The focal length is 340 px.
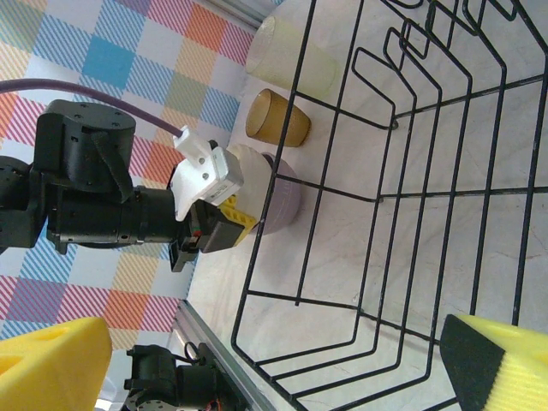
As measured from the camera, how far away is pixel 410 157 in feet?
1.073

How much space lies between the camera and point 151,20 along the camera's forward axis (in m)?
0.756

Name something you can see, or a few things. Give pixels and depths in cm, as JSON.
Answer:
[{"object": "pale yellow-green cup", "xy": [291, 56], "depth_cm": 43.1}, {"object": "small amber cup", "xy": [276, 118], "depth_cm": 45.8}]

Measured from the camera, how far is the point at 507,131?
0.253 meters

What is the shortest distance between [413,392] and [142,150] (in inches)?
27.51

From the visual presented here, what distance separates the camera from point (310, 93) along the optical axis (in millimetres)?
481

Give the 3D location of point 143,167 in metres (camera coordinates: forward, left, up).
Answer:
(0.767, 0.289, 0.090)

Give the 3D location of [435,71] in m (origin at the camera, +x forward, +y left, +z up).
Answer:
(0.327, -0.162, 0.132)

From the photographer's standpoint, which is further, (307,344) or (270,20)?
(270,20)

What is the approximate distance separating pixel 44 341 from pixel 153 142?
0.753 metres

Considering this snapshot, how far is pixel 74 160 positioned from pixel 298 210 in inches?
11.35

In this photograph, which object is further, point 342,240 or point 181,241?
point 342,240

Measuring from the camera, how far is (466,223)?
26.3cm

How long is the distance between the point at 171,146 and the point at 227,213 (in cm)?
48.9

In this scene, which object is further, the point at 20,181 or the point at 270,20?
the point at 270,20

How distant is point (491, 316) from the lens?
23.1 cm

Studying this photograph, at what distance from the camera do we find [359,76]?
324mm

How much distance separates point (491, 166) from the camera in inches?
9.34
